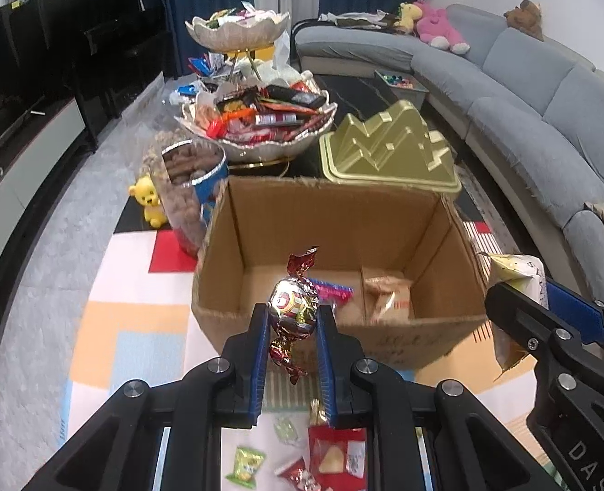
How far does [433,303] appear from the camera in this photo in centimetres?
29.0

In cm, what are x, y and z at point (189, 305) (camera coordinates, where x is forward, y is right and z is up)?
(34.3, -14.7, -8.0)

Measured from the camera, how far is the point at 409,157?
33.6 centimetres

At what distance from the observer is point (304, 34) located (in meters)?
1.460

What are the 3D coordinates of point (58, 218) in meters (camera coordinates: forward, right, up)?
(0.970, -1.157, 0.123)

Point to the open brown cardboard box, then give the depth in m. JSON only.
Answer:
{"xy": [337, 269], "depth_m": 0.374}

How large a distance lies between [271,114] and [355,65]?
1512 mm

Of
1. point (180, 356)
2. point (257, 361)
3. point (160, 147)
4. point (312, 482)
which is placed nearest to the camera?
point (257, 361)

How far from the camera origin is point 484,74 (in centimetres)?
129.2

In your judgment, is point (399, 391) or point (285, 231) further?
point (285, 231)

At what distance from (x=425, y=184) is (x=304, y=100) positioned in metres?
0.259

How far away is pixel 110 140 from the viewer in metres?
1.379

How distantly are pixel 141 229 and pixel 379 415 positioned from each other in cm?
46.5

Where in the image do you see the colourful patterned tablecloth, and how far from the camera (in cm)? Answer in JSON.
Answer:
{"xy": [130, 343], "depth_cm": 30.2}

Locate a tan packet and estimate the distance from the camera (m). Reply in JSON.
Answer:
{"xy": [390, 299], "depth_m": 0.306}

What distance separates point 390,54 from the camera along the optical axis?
143.4cm

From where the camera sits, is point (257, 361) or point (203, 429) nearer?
point (203, 429)

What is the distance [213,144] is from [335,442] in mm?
380

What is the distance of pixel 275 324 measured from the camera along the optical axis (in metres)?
0.112

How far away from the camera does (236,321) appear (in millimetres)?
181
